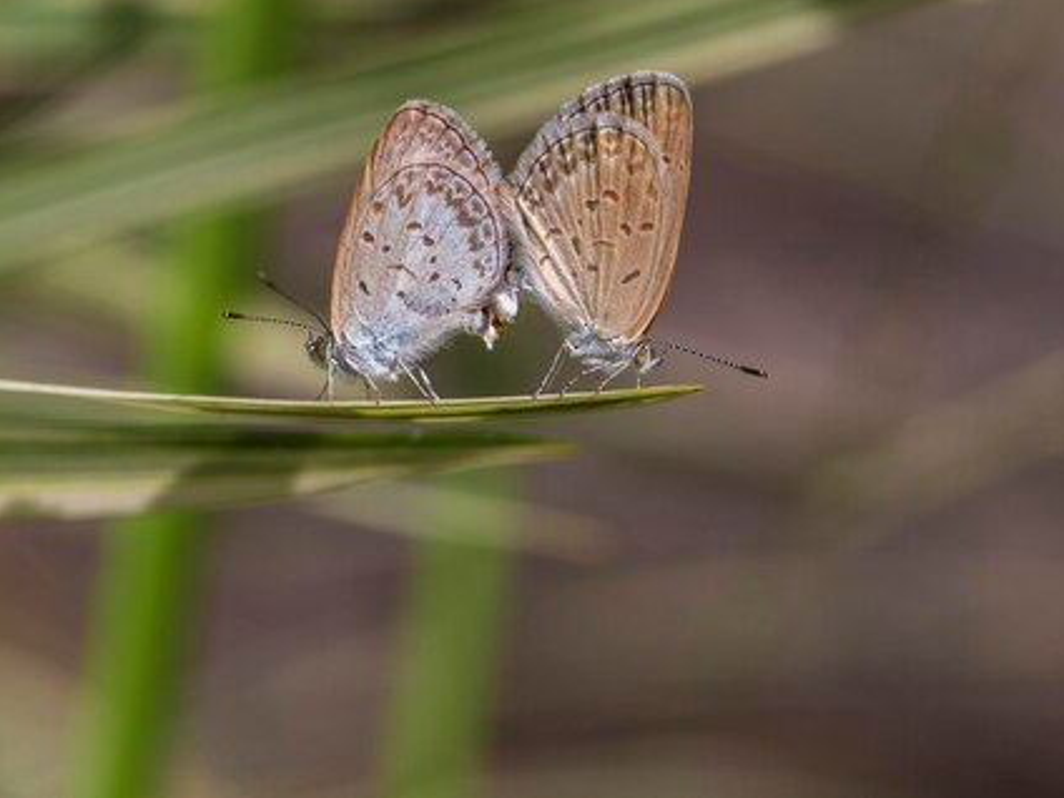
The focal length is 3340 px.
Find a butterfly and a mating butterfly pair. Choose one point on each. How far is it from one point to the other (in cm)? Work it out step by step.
Butterfly: pixel (606, 219), depth ≈ 13.9 cm
Mating butterfly pair: pixel (515, 237), depth ≈ 14.2 cm
Offset across the image ≈ 0.4 cm
Depth offset = 14.2 − 13.9 = 0.3 cm
Distance = √(offset across the image² + depth offset²) = √(0.4² + 0.3²) = 0.5 cm
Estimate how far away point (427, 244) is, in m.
0.142
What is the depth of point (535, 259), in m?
0.143
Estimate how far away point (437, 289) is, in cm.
14.3
